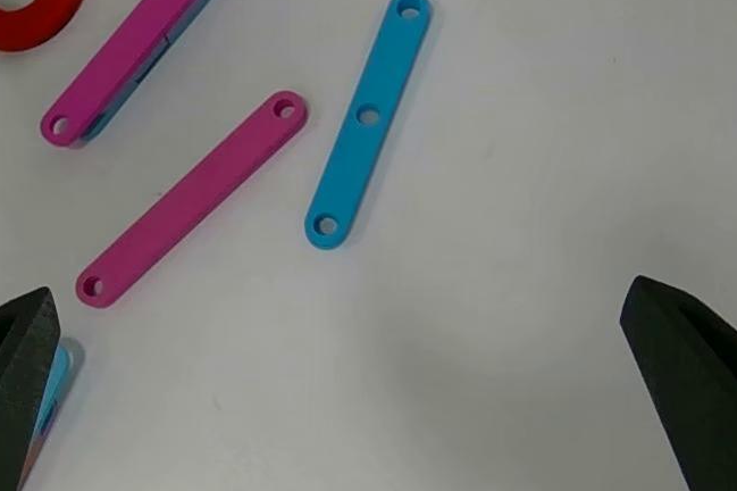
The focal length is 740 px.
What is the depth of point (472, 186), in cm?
29.9
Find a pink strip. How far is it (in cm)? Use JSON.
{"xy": [250, 144], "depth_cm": 31.6}
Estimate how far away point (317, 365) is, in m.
0.30
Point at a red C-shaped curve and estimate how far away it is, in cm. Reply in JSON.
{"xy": [23, 28], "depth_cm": 35.6}
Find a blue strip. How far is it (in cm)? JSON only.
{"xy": [407, 14], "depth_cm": 31.9}
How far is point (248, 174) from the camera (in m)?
0.32
